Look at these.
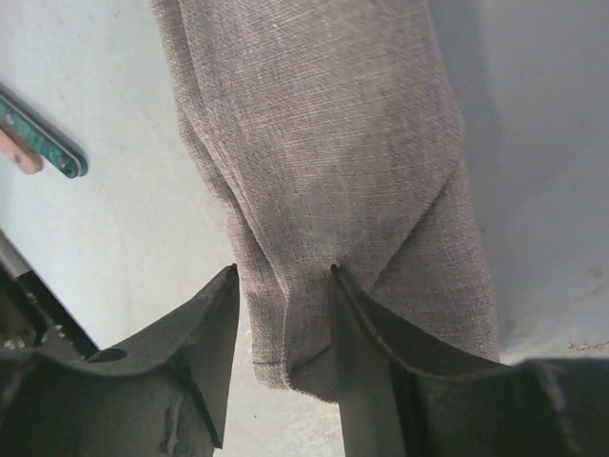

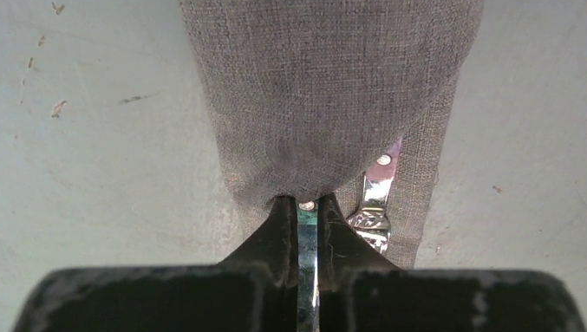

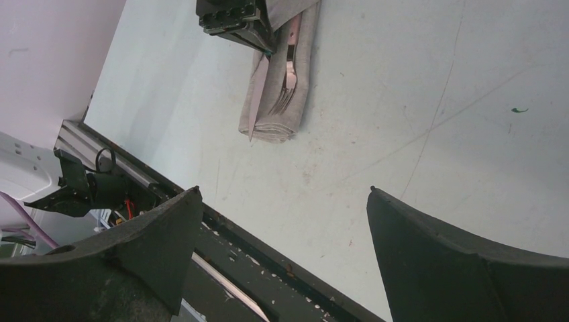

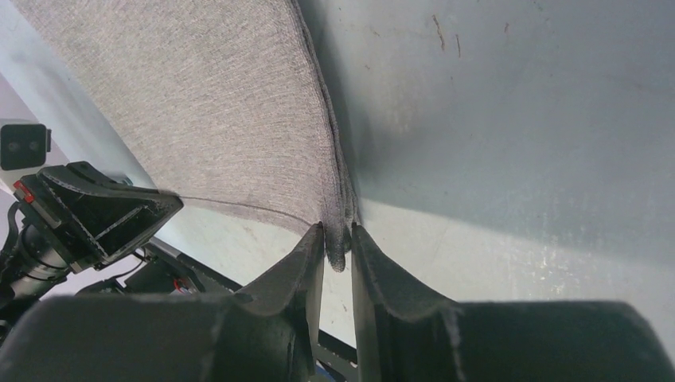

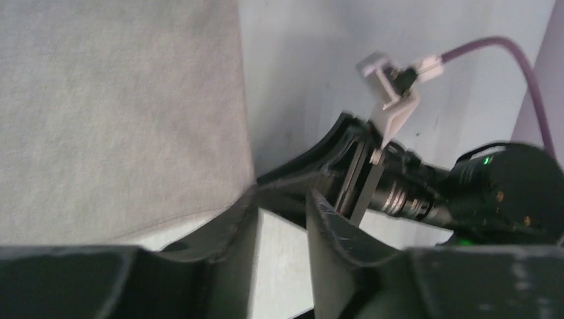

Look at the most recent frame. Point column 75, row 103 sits 20.1cm from the camera.
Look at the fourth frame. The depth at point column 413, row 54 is 10.6cm.
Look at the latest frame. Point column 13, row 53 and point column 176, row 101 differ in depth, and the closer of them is point column 13, row 53.
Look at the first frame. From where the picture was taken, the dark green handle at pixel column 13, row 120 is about 22.0cm away.
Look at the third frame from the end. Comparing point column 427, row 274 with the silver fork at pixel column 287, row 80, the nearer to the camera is point column 427, row 274.
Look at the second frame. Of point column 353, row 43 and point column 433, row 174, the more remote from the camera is point column 433, row 174.
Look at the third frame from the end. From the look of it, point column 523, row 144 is 27.1cm from the camera.
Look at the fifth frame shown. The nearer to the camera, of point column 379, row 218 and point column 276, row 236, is point column 276, row 236.
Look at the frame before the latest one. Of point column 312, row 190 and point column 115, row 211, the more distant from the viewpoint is point column 115, row 211.
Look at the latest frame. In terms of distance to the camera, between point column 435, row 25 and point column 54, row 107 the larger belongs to point column 435, row 25.
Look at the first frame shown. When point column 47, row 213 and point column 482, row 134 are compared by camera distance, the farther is point column 47, row 213.
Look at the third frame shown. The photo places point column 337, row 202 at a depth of 35.1cm.
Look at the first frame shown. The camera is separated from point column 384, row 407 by 6.5cm.
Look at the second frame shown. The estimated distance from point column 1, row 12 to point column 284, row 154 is 10.4cm.
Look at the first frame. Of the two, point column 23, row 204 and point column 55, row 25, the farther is point column 23, row 204.
